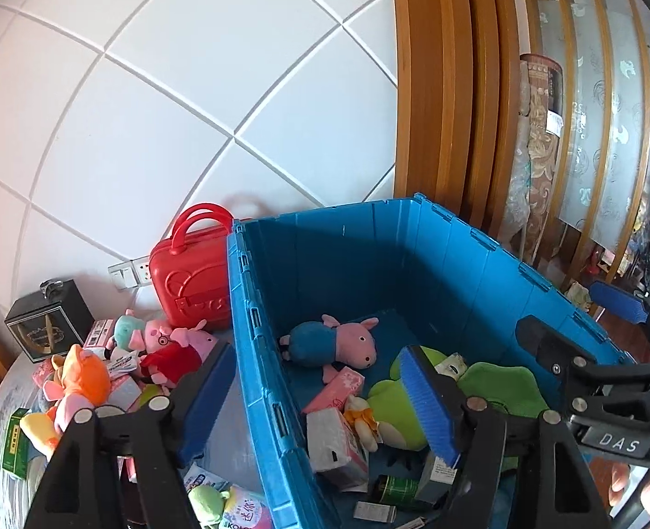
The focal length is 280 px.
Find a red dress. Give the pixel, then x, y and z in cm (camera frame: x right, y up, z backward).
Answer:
[178, 353], at (-28.4, -17.2, -48.0)

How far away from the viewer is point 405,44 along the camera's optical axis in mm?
522

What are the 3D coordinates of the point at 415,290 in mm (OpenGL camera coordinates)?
(204, -57, -613)

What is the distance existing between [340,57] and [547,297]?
683 millimetres

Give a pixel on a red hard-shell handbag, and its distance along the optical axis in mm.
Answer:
(192,279), 544 mm

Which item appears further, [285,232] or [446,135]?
[446,135]

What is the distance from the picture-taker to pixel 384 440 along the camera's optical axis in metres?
0.36

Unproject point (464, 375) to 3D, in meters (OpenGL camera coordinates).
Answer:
(0.226, -0.177, -0.391)

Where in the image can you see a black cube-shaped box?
[49,325]

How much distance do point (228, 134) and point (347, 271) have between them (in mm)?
418

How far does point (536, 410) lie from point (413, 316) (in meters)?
0.37

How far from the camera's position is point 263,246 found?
0.52 meters

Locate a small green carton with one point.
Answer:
(15, 440)

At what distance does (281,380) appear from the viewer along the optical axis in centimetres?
22.3

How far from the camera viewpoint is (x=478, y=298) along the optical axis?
0.43 meters

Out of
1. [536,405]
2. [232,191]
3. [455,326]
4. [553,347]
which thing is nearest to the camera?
[553,347]

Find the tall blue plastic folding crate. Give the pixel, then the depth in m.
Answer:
(252, 330), 0.257 m

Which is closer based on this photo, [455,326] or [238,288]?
[238,288]

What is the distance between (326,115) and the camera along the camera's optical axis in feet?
2.13

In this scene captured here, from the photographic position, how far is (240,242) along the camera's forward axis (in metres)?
0.41

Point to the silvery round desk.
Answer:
[1, 422]

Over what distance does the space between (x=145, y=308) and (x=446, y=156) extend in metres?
0.95

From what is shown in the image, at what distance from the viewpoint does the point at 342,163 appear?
2.407ft
